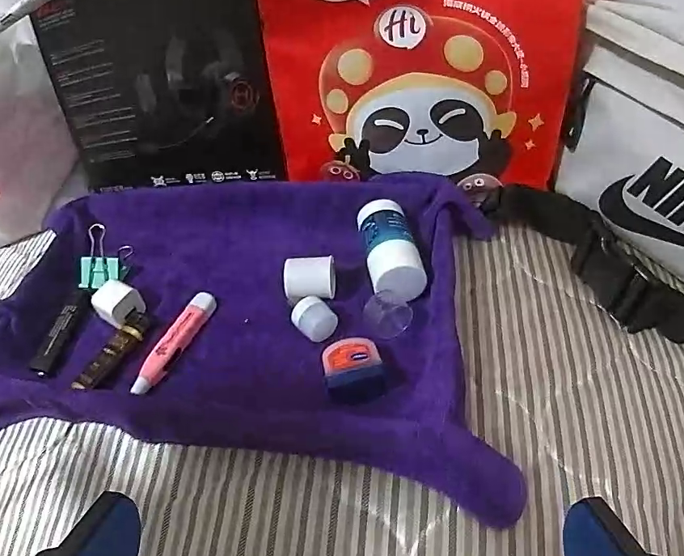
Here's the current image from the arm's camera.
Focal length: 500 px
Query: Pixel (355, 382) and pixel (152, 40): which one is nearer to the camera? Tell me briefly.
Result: Pixel (355, 382) sits closer.
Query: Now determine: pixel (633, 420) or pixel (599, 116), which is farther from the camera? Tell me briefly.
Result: Looks like pixel (599, 116).
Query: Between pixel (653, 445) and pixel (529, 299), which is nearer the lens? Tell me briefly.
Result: I'd say pixel (653, 445).
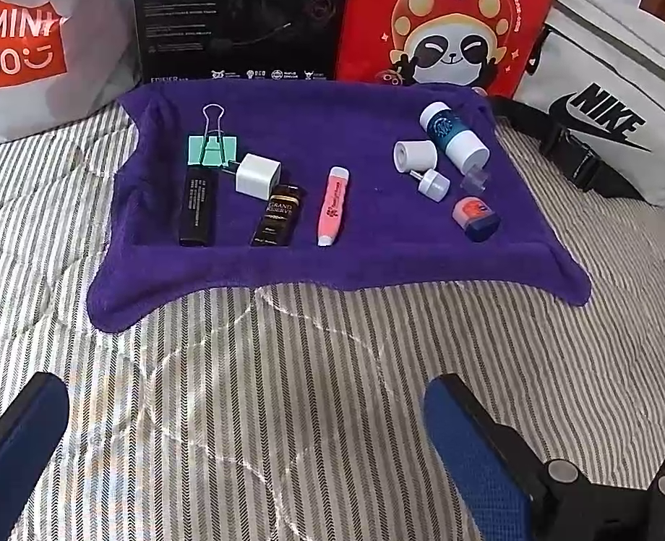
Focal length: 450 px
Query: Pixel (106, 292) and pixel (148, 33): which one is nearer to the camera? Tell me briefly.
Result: Pixel (106, 292) sits closer.
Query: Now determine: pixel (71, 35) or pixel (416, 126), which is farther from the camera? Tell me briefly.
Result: Looks like pixel (416, 126).
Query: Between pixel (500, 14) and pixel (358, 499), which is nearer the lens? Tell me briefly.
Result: I'd say pixel (358, 499).
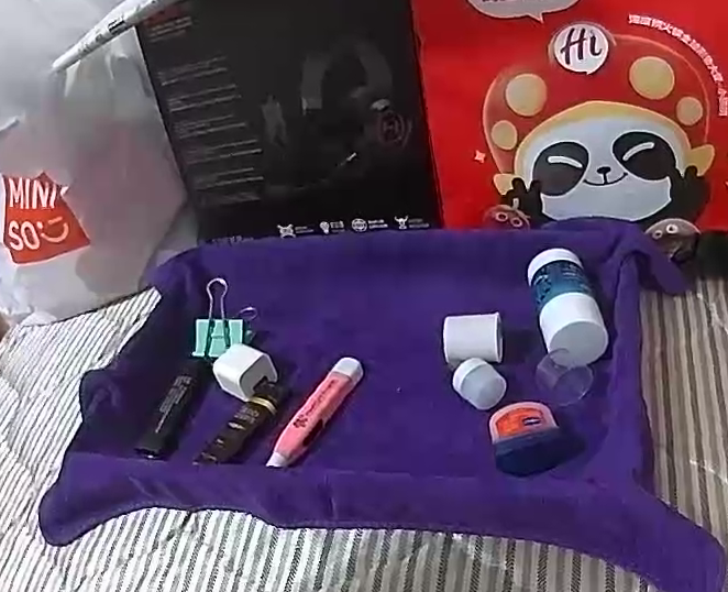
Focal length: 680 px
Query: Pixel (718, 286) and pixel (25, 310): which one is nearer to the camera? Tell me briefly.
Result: Pixel (718, 286) sits closer.
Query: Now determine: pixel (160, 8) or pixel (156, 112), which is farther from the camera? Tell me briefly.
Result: Looks like pixel (156, 112).
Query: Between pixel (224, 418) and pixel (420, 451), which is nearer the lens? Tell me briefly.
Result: I'd say pixel (420, 451).
